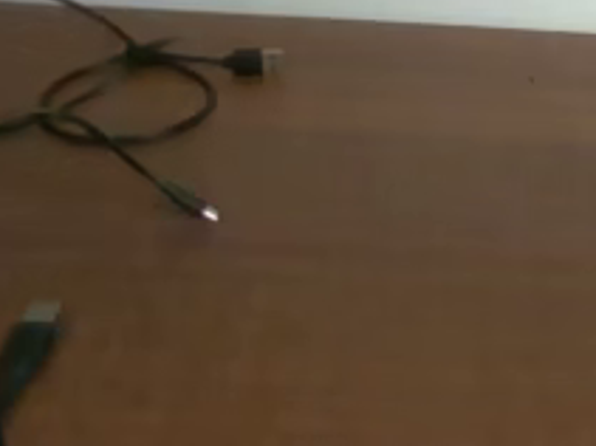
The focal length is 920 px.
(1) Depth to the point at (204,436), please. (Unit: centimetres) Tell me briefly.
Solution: I'd estimate 33.0 cm.
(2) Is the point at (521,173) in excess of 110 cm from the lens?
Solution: nope
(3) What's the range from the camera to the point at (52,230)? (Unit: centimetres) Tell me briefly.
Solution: 43.2 cm.
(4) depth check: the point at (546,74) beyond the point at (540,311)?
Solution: yep
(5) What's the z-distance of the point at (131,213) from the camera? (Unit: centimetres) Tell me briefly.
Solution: Roughly 44.0 cm.
